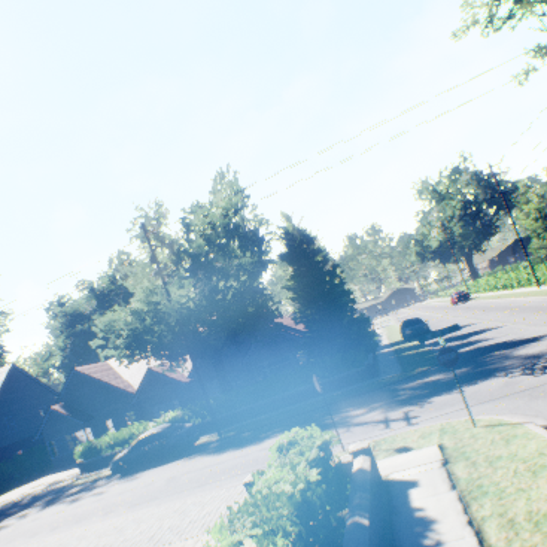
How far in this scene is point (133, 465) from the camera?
22932 millimetres

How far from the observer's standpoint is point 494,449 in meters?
9.62

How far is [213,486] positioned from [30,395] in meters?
41.8

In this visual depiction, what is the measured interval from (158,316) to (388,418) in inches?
764

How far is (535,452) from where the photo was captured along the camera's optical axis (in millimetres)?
8796

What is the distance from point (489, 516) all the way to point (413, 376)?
603 inches

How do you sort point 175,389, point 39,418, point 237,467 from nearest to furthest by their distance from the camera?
1. point 237,467
2. point 175,389
3. point 39,418

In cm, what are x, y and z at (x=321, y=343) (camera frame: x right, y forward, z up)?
(285, 2943, -454)

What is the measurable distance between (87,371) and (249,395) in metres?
19.6

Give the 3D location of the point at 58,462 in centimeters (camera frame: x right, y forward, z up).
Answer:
(-1874, 3846, -1660)

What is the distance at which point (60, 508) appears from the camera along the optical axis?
19.8 metres

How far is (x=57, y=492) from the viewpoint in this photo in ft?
81.9

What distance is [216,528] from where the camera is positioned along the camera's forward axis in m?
5.50

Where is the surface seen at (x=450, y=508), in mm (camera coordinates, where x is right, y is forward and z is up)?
(2900, 7640, -3921)

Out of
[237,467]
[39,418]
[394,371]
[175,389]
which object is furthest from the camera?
[39,418]

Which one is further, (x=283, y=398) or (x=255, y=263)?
(x=255, y=263)

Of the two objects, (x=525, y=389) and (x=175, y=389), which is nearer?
(x=525, y=389)

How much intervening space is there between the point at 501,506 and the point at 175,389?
3232 cm

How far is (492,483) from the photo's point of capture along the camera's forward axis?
26.5 ft

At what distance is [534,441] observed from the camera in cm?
932

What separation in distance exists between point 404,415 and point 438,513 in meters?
7.96

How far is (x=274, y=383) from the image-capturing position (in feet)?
87.9

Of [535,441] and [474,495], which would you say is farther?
[535,441]
